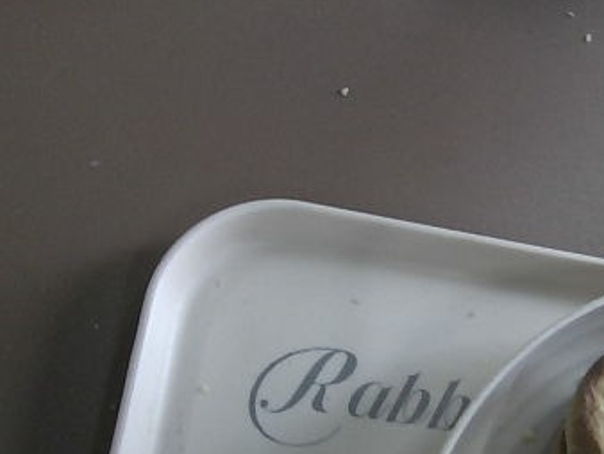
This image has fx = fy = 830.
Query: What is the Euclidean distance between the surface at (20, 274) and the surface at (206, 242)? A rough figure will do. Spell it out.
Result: Two inches.
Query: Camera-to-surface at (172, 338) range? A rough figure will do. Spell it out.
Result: Eight inches.
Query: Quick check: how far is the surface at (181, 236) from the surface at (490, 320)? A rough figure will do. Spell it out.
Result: Three inches.
